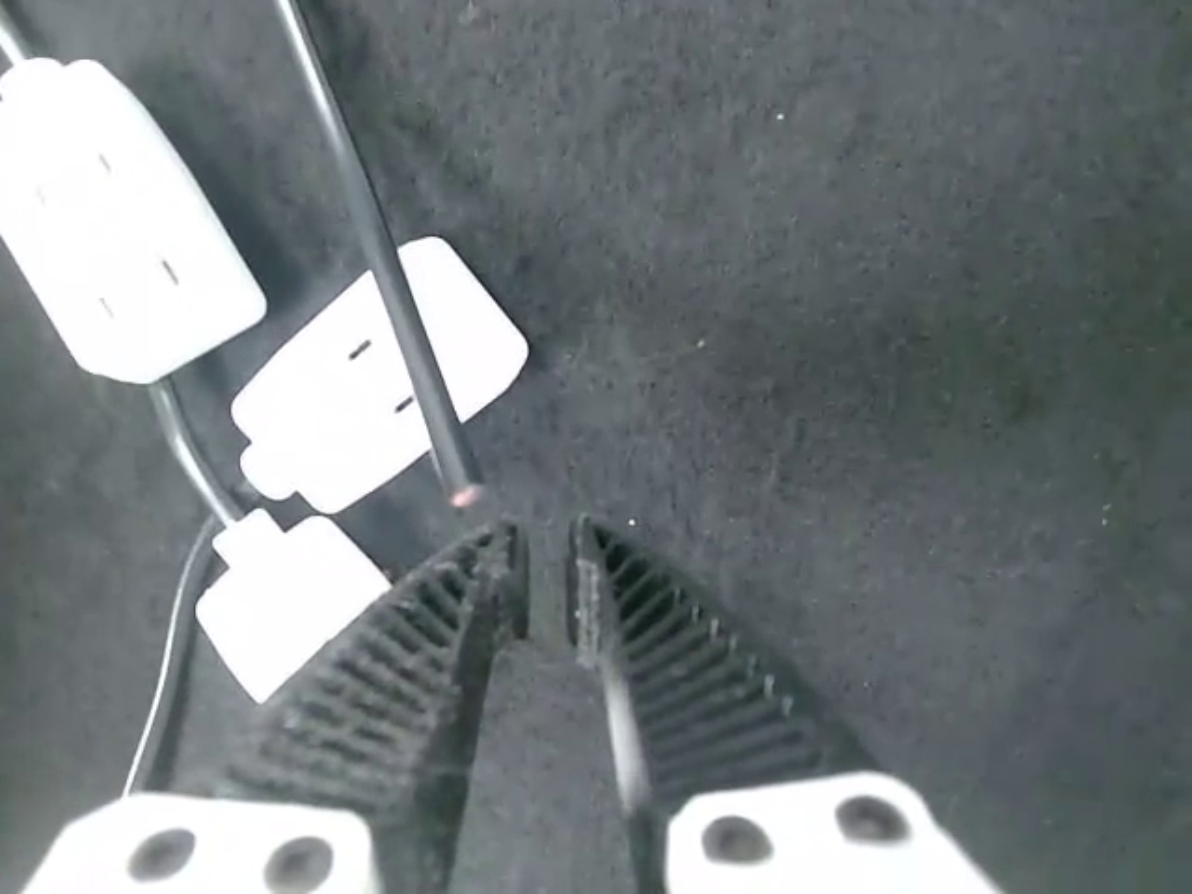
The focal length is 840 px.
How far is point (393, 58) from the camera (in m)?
0.153
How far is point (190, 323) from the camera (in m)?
0.144
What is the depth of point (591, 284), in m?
0.161
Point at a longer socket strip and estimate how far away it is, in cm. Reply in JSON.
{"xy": [112, 224], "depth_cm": 13.9}
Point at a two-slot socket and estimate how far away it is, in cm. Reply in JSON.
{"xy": [356, 382], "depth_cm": 14.7}
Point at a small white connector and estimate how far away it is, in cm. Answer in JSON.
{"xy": [282, 596], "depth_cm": 15.9}
